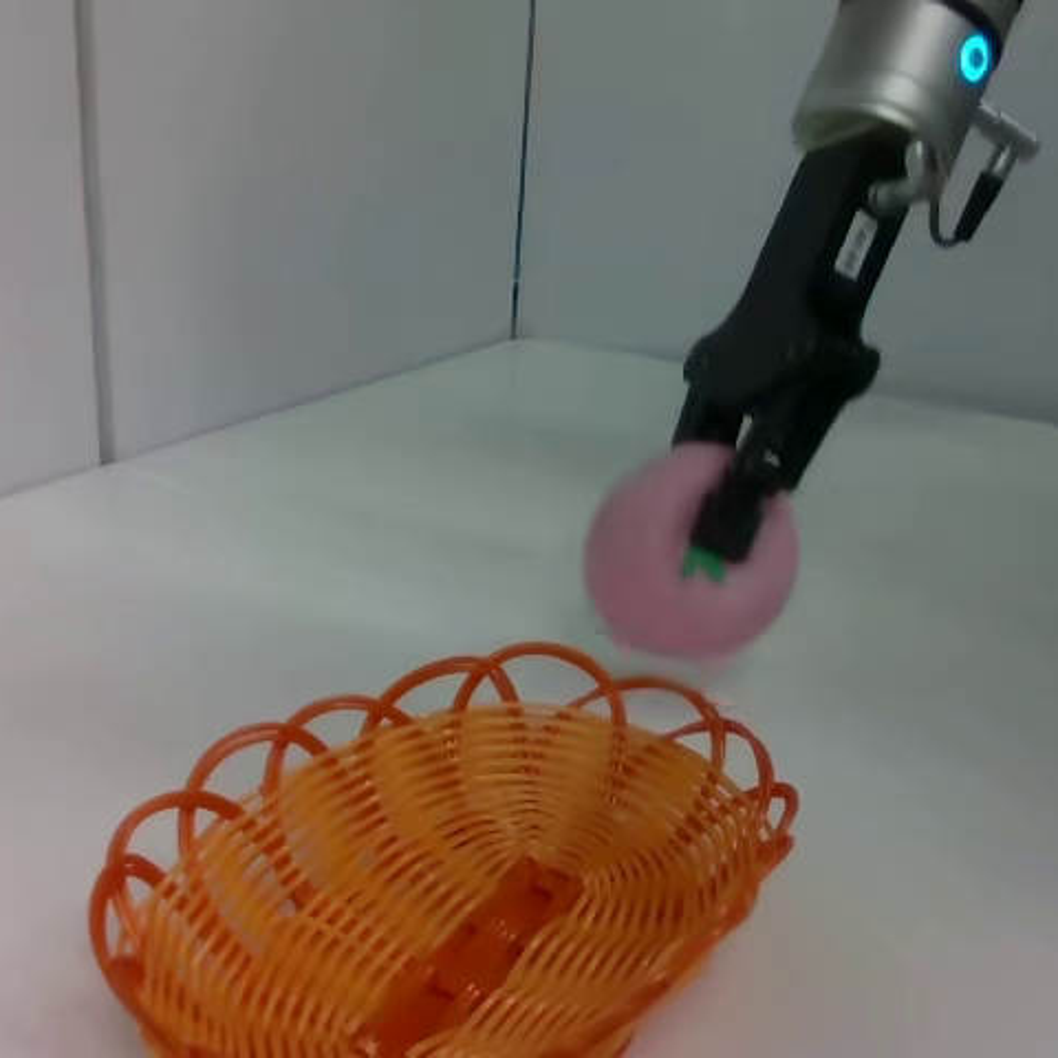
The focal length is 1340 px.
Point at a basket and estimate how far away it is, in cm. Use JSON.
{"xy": [452, 884], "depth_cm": 31.1}
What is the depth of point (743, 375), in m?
0.397
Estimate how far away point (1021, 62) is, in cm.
74.5
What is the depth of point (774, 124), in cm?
80.6
